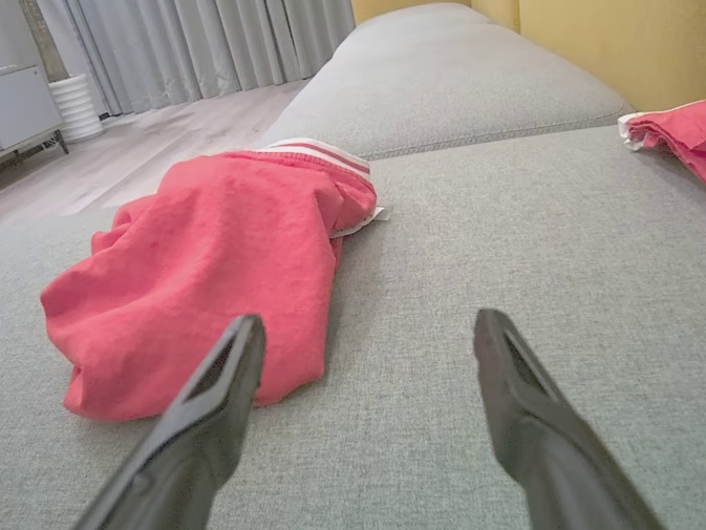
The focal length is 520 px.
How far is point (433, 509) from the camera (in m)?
0.179
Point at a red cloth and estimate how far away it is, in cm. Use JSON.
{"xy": [218, 250], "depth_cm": 23.8}
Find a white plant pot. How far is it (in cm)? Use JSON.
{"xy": [83, 127], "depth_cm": 322.6}
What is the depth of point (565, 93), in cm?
68.4
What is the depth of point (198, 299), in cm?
22.3
